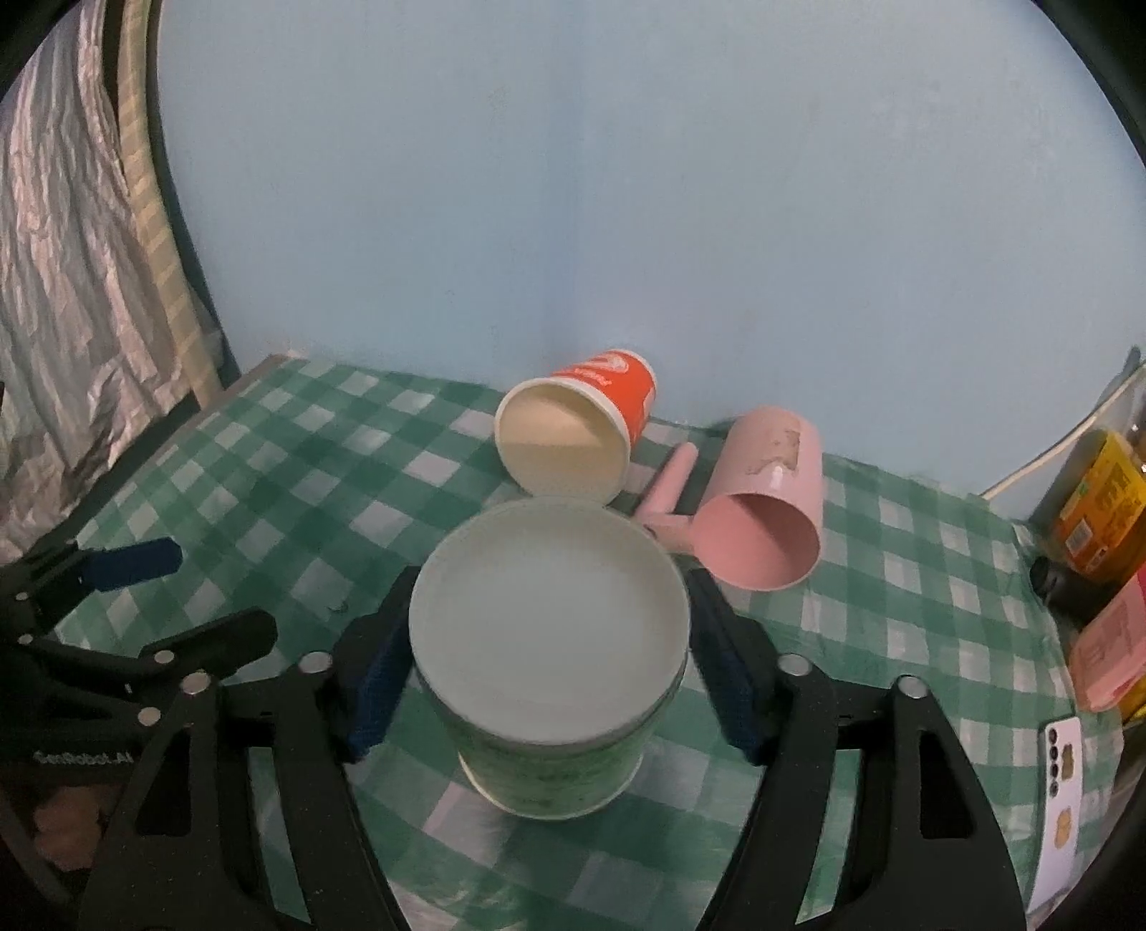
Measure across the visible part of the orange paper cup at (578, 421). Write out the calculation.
Physical size ≈ 8.0 cm
Edge pixels: (506, 395), (635, 442)
Size in pixels = √((635 - 506)² + (442 - 395)²) = 137 px
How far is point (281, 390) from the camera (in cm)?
38.2
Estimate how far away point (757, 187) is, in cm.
21.7
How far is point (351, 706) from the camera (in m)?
0.066
